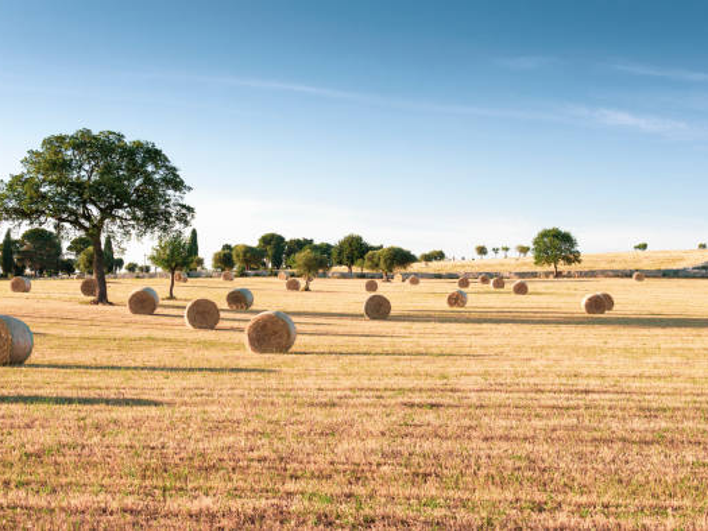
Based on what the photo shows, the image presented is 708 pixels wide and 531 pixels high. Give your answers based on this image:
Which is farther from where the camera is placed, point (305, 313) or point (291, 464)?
point (305, 313)

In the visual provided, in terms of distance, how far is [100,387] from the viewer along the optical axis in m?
12.8

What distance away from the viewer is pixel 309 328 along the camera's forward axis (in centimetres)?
2846

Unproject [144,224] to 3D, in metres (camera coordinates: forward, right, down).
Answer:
(45.82, -15.79, -3.10)

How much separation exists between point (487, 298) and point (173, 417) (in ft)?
164

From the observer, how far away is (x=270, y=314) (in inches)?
775

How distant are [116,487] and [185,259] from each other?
5275 cm

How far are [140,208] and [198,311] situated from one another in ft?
63.0

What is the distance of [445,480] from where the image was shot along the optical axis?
7.46 m

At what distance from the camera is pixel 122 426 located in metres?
9.63

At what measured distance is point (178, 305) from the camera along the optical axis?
4777 centimetres

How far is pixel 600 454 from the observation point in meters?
8.38

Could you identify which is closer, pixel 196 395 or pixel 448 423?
pixel 448 423

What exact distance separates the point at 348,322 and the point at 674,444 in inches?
922

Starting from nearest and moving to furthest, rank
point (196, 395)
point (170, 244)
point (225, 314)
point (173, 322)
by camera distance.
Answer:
point (196, 395) → point (173, 322) → point (225, 314) → point (170, 244)

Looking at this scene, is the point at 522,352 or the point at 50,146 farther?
the point at 50,146

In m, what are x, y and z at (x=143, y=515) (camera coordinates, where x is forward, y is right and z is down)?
(6.47, -2.24, 2.67)

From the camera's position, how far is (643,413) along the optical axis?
10741 millimetres

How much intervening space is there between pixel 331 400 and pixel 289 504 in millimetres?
4749

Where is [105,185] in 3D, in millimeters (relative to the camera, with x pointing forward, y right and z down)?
(41464, -16946, -5473)

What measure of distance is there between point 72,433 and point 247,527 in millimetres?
4387

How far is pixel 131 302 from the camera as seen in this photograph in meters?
36.9

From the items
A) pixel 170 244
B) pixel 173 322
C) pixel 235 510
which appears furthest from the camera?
pixel 170 244
